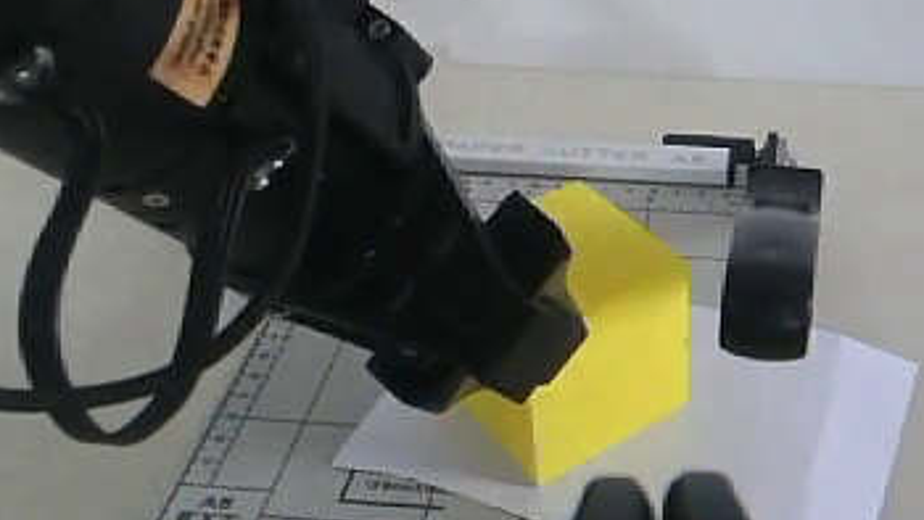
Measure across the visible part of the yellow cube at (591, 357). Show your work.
Actual size ≈ 8.7 cm
Edges: (547, 482), (639, 226)
Size in the image = sqrt((639 - 547)^2 + (482 - 226)^2) = 272 px
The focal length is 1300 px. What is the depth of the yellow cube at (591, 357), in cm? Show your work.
Distance from the camera = focal length * actual size / size in the image = 1300 * 8.7 / 272 = 41.6 cm
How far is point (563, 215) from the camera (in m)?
0.44
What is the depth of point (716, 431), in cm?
43.4
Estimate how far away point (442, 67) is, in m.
0.72
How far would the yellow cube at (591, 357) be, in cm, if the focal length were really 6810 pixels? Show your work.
Distance from the camera = focal length * actual size / size in the image = 6810 * 8.7 / 272 = 217.8 cm
